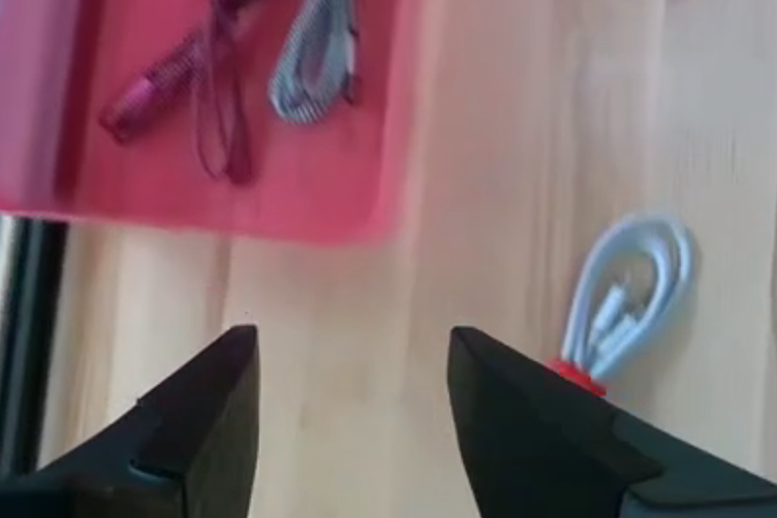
Are my fingertips within 60 centimeters of the pink tray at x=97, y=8? yes
